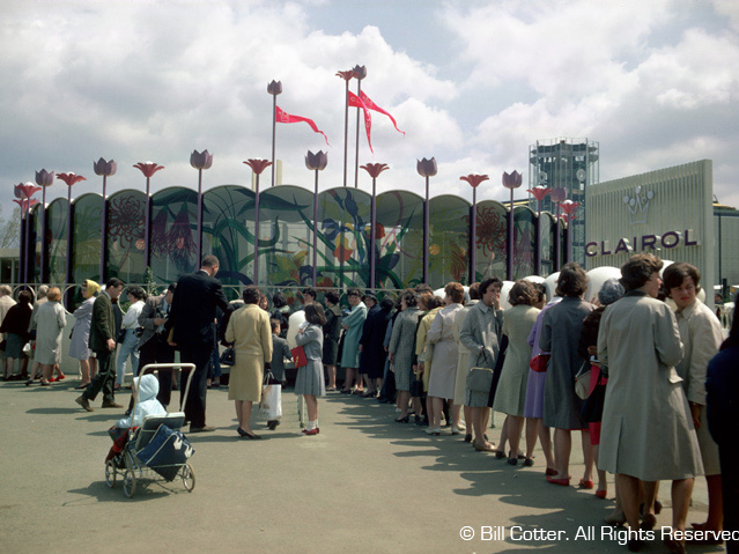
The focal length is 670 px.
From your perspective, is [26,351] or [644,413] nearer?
[644,413]

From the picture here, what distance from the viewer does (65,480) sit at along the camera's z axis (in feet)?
18.4

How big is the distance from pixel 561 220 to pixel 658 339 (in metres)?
24.5

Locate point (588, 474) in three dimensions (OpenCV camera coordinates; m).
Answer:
(1.87, 1.69, 5.73)

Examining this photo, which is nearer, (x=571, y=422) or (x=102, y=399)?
(x=571, y=422)

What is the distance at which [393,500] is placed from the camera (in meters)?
5.16

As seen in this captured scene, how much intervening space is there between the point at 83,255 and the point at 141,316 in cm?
1649

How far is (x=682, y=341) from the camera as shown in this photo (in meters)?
4.53

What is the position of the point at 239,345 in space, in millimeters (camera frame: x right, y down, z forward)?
(-1550, 816, 7939)

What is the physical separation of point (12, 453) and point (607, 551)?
18.2 ft

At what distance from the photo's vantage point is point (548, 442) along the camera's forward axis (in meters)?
6.15

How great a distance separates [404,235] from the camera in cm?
2421

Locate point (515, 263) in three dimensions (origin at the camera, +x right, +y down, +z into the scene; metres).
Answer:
(5.58, -0.53, 25.60)

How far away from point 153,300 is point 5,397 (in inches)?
120

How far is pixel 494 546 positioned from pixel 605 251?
3329 centimetres

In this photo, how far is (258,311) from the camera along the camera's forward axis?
798 centimetres

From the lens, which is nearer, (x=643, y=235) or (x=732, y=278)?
(x=643, y=235)

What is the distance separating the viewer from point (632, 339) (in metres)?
4.20

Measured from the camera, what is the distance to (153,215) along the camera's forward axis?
78.4ft

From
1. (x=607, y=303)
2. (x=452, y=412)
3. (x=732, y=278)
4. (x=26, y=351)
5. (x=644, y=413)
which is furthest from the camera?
(x=732, y=278)

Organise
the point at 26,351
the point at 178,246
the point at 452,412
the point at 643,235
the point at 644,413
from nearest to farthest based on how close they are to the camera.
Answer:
the point at 644,413, the point at 452,412, the point at 26,351, the point at 178,246, the point at 643,235

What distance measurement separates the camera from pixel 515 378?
653cm

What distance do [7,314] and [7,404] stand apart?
11.6 feet
